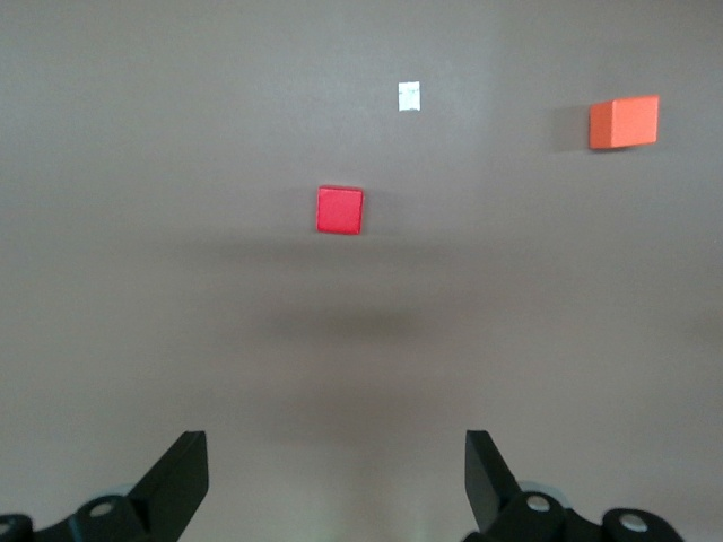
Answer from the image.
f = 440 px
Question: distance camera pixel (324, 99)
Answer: About 19.6 inches from the camera.

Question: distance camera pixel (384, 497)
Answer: About 25.1 inches from the camera.

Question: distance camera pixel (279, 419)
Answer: About 23.7 inches from the camera.

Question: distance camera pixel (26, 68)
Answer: About 19.1 inches from the camera.

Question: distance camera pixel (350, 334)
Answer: About 22.5 inches from the camera.

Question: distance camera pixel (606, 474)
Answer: About 24.9 inches from the camera.

